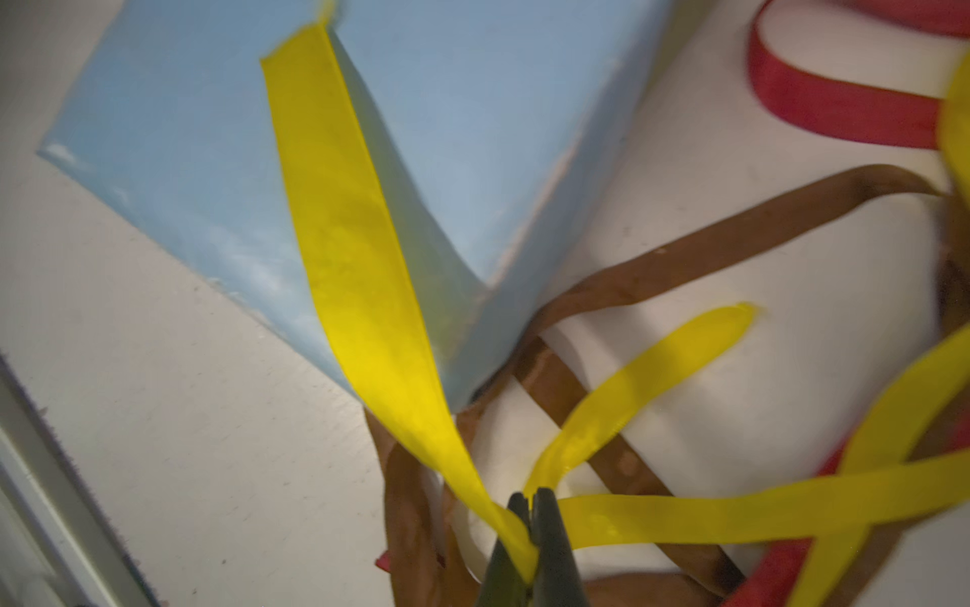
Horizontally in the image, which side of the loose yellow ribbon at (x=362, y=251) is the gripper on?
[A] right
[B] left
[A]
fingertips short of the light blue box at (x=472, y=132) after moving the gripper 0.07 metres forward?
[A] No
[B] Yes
[A]
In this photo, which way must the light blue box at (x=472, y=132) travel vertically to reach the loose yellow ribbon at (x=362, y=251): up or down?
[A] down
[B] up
[A]
